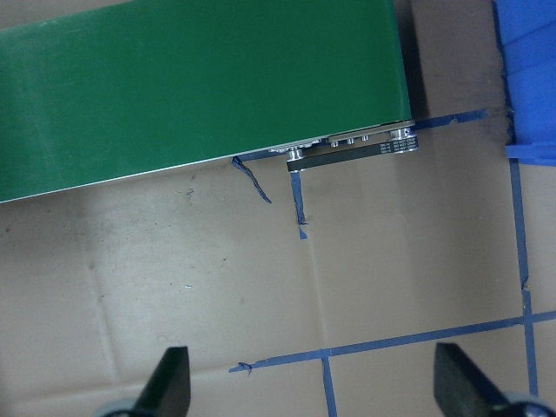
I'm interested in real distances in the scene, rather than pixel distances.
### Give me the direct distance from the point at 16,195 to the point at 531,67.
roughly 20 inches

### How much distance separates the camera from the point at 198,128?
roughly 15 inches

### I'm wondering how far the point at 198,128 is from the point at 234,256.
roughly 6 inches

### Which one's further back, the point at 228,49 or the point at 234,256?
the point at 234,256

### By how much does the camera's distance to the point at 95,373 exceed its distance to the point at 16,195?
roughly 4 inches

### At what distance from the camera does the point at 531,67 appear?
roughly 15 inches

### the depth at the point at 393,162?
roughly 17 inches

